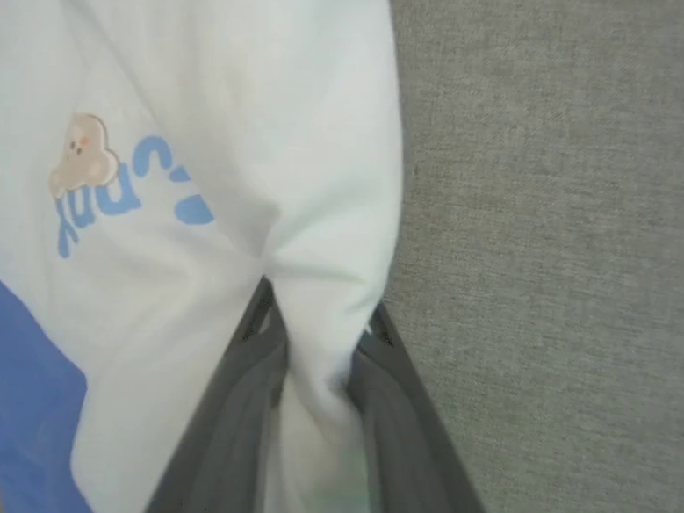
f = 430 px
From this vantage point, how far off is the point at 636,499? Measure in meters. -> 0.130
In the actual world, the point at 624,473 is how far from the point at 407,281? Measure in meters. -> 0.081
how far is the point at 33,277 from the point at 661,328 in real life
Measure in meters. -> 0.188
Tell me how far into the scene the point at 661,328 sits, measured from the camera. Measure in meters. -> 0.129
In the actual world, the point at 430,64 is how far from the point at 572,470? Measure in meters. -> 0.130
